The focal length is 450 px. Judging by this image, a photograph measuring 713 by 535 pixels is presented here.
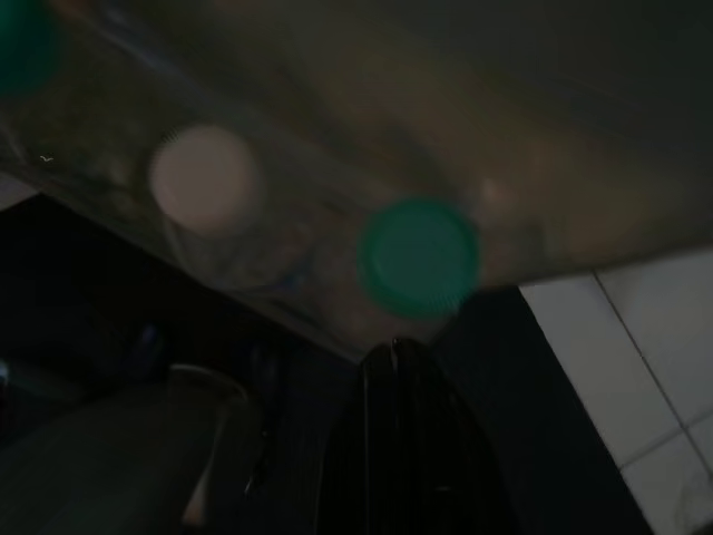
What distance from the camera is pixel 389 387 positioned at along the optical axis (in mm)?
88

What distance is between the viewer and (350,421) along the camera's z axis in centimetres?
8.3

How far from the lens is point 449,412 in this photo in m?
0.081

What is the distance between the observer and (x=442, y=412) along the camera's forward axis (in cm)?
8.1

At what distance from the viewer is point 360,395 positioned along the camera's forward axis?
0.087 metres

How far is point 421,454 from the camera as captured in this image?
7.1 cm

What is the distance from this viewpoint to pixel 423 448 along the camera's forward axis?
0.072m

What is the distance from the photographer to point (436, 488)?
0.216 feet
